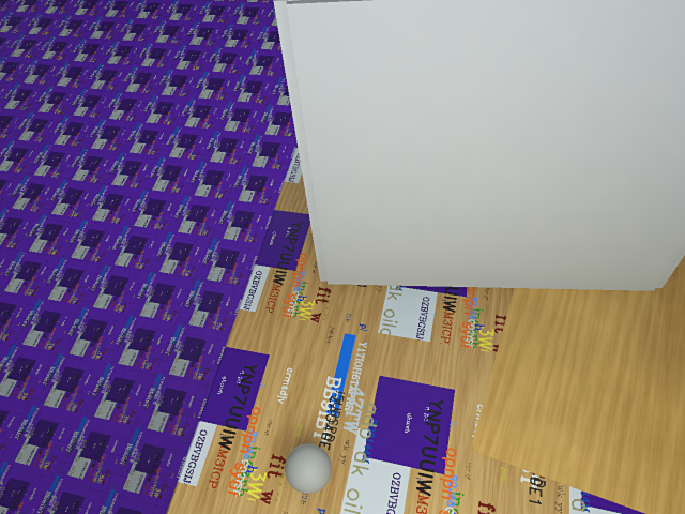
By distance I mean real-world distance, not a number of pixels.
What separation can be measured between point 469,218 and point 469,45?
17.9cm

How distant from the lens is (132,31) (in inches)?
100.56

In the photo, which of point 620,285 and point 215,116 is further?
point 215,116

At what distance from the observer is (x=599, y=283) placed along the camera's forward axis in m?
0.609

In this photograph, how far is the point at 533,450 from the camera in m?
0.533

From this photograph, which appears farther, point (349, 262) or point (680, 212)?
point (349, 262)

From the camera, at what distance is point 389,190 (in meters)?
0.514

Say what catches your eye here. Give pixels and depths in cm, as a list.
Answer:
- ball [308, 468]: 49.6 cm

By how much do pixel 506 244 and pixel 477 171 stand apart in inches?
4.09

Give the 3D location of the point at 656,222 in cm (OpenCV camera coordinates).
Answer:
(26.2, -2.9, 52.9)

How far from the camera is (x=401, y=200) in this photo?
0.525 meters

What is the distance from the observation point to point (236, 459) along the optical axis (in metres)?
0.542

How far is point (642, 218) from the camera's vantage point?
0.527 m

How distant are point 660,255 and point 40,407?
1.556 metres

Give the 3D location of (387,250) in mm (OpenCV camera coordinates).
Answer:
(43, -7, 585)

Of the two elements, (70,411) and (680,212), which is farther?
(70,411)

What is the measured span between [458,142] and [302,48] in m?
0.140

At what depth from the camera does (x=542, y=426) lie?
0.544 m
